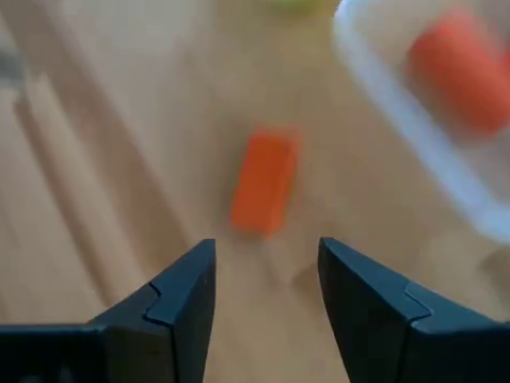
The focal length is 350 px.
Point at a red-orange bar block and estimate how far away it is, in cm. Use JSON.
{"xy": [268, 166], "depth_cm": 21.0}
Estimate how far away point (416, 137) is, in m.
0.200
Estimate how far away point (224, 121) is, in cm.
23.9
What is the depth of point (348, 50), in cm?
21.7
